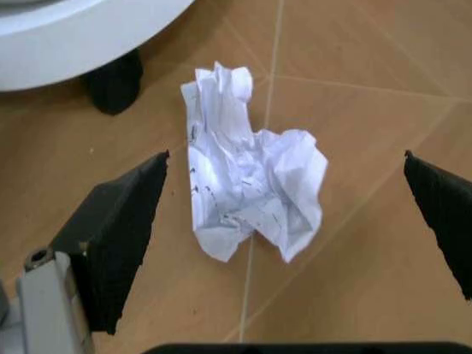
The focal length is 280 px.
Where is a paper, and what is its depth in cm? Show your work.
Location: (256, 181)
Opposite edges: (189, 167), (324, 156)
Span in pixels = √((324 - 189)² + (167 - 156)²) = 135 px
True span ≈ 12.6 cm
Distance from the camera = focal length × true span / span in pixels = 280 × 12.6 / 135 = 26.1 cm
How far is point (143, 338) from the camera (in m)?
0.223
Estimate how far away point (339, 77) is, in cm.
31.1
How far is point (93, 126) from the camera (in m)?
0.299
